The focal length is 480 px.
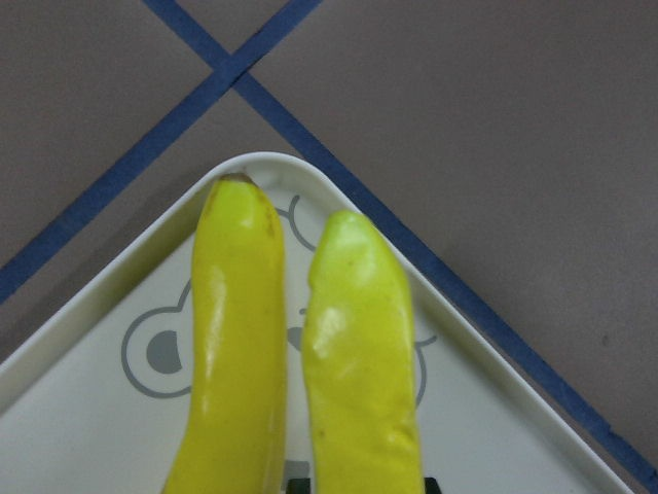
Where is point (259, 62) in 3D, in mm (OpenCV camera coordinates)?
(-30, -82, 208)

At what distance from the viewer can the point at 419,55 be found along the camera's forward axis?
0.22 m

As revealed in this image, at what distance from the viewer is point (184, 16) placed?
0.671 ft

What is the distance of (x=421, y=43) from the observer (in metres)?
0.22

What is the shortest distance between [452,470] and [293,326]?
0.301ft

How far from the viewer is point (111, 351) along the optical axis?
186 millimetres

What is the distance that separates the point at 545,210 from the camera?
223mm

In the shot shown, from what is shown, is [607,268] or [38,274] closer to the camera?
[38,274]

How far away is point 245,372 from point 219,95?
0.382 feet

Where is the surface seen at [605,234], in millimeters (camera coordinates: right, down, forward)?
(131, -7, 227)

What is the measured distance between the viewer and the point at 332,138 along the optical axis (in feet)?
0.69

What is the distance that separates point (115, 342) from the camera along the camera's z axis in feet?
0.61

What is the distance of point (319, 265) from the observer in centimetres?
16.4

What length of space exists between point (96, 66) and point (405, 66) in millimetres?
133

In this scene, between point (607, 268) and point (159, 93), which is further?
point (607, 268)

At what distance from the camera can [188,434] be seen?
0.16 meters

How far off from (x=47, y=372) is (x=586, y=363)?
0.23m

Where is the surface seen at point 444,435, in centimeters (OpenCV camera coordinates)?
(4.9, 7.9, 20.4)

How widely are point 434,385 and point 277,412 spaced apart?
7.3cm

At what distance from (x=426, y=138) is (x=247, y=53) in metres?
0.09

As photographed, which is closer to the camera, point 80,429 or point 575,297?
point 80,429
